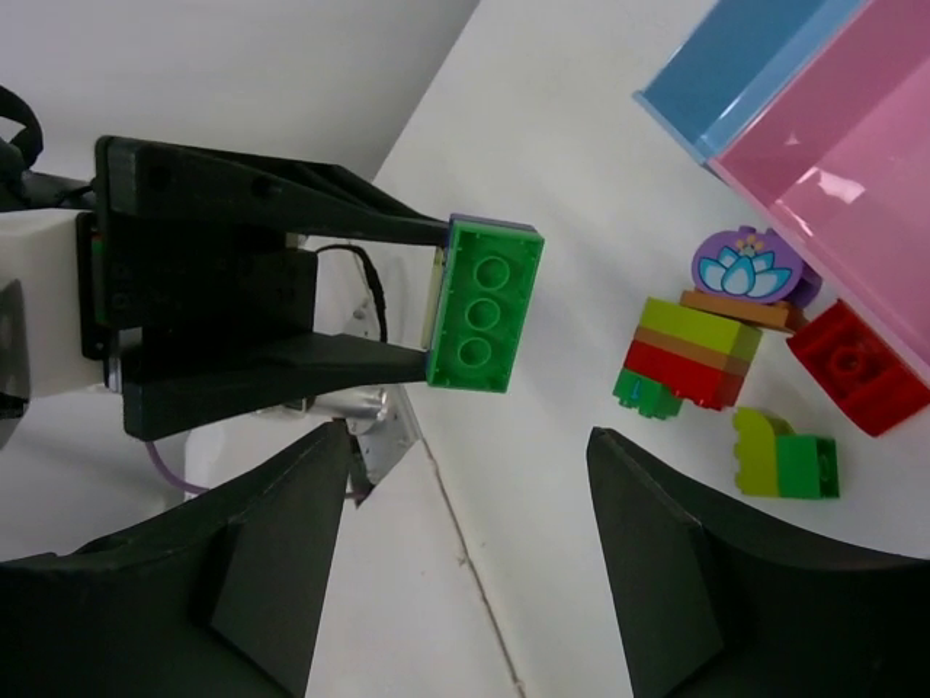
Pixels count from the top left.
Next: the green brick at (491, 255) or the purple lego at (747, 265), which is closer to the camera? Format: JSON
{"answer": "green brick"}
